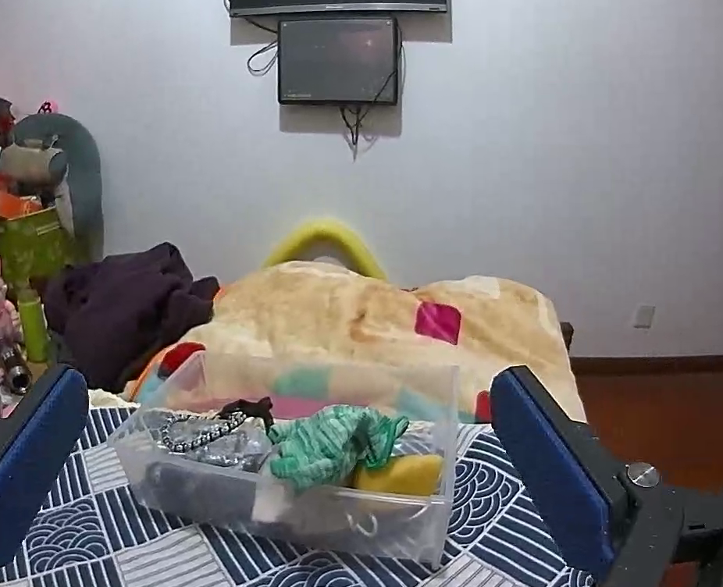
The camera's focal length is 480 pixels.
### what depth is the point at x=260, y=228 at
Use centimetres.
171

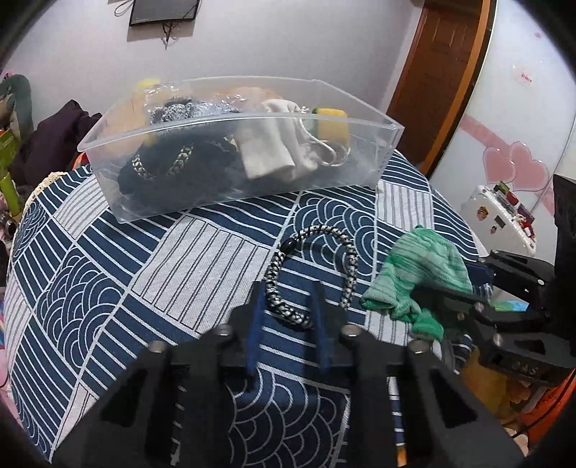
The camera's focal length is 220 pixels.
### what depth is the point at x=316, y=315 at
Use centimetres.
10

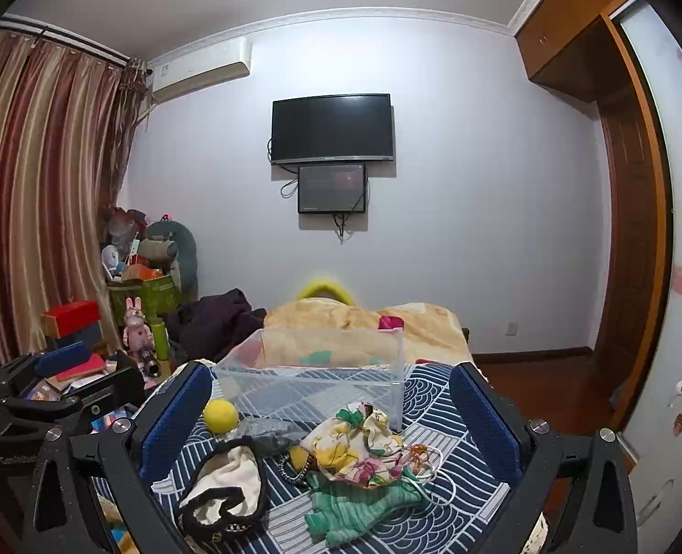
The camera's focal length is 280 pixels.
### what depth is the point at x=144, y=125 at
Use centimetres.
167

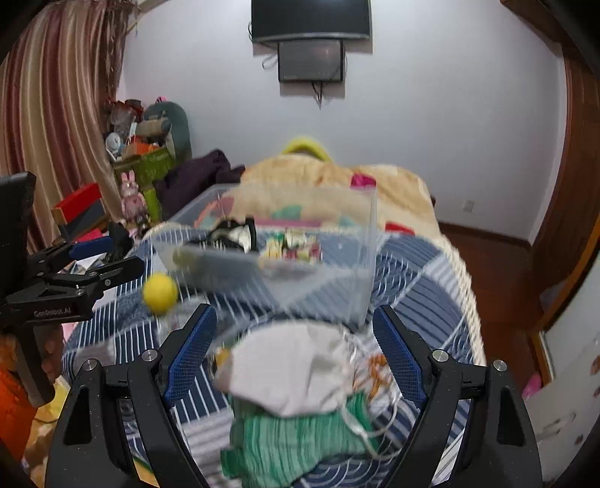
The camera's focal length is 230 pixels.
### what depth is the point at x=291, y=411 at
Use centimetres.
12

